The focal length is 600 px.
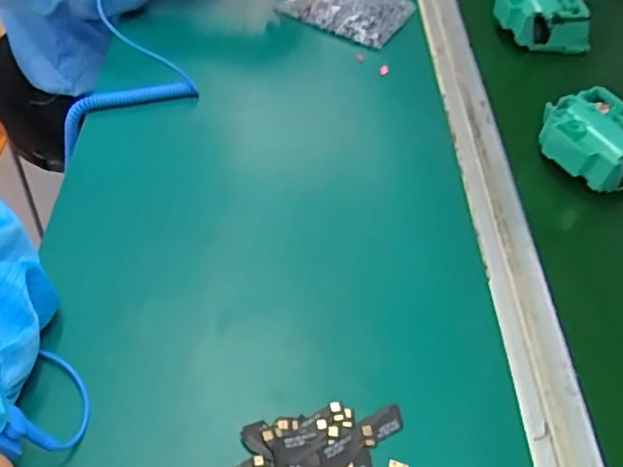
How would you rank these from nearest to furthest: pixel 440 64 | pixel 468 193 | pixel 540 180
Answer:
pixel 468 193, pixel 540 180, pixel 440 64

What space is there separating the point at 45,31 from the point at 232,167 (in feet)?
0.905

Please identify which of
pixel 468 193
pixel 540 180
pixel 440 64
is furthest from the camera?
pixel 440 64

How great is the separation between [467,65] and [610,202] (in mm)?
178

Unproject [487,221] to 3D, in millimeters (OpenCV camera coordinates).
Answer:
(121, -8, 448)

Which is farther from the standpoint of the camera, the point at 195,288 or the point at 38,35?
the point at 38,35

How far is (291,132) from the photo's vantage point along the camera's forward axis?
0.584 meters

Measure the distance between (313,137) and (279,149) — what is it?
0.113 feet

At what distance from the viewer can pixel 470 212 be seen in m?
0.453

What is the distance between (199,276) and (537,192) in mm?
296

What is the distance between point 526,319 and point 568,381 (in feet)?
0.141

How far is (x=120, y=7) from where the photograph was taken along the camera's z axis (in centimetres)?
58.4

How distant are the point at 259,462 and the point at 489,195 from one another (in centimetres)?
27.0

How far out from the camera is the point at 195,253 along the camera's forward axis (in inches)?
22.10

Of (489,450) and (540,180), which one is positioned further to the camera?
(540,180)

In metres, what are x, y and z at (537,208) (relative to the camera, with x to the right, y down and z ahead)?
(0.175, -0.019, 0.510)

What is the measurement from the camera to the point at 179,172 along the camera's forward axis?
574mm

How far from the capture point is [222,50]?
2.053 ft

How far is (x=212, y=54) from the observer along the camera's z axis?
62.5 centimetres

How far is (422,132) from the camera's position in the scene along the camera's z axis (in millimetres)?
523

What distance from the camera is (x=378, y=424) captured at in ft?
1.090

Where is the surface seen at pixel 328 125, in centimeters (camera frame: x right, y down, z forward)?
(1.3, -10.1, 57.4)

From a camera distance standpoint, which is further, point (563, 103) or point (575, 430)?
point (563, 103)
